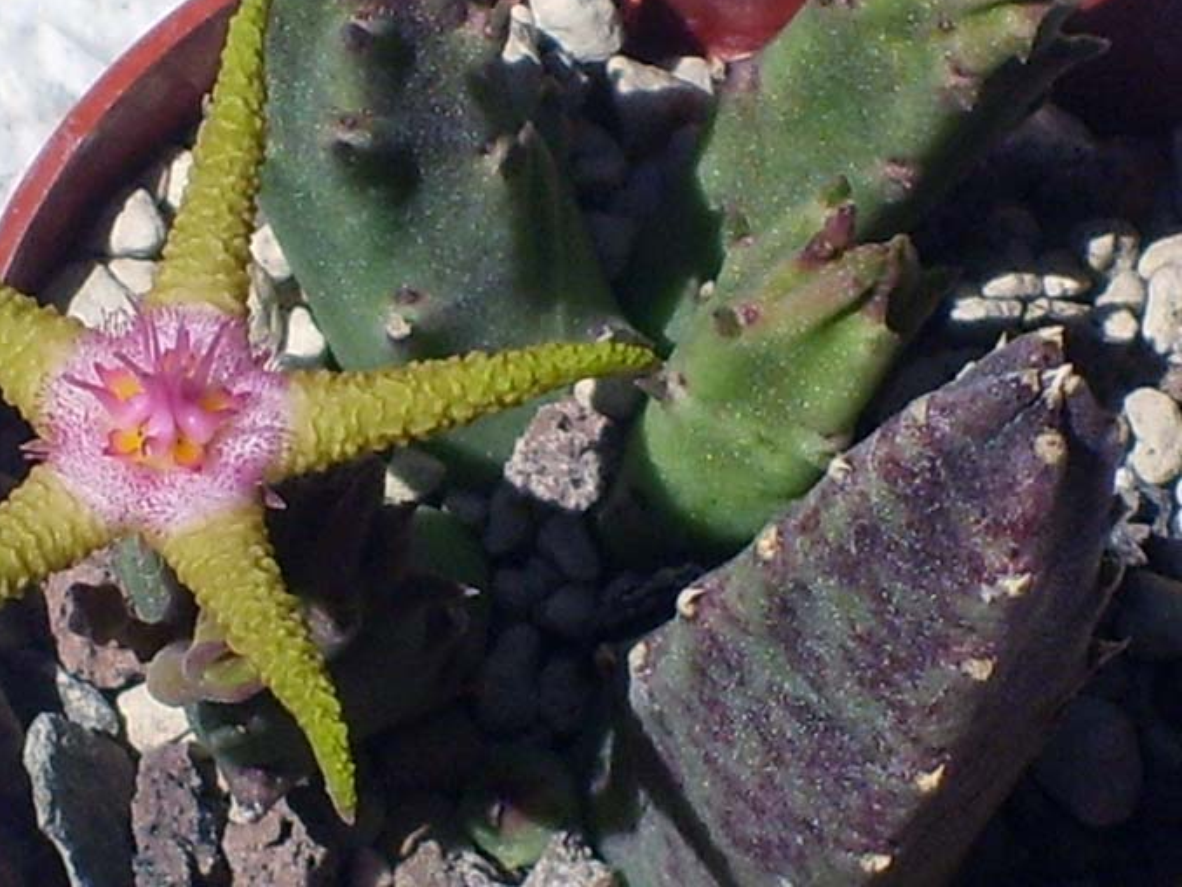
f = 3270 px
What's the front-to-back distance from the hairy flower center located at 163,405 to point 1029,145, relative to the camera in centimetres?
About 8.5 centimetres
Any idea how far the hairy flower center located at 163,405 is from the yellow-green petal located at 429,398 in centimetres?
About 1.7 centimetres
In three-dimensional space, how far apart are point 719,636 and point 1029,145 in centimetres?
About 8.0 centimetres
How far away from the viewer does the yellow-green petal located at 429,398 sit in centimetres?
About 18.1 centimetres
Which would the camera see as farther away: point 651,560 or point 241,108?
Point 651,560
